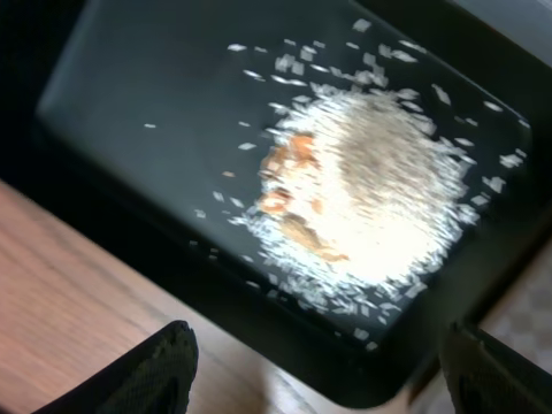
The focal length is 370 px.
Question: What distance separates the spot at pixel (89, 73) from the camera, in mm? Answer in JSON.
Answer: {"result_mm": 229}

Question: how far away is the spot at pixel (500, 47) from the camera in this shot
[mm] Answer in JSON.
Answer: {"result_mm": 153}

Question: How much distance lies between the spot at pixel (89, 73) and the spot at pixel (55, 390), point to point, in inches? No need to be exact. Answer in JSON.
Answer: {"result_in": 9}

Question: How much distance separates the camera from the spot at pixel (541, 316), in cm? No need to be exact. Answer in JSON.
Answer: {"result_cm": 20}

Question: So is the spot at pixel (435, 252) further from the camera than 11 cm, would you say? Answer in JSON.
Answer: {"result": true}

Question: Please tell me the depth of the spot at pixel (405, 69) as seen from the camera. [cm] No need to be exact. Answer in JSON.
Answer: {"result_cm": 19}

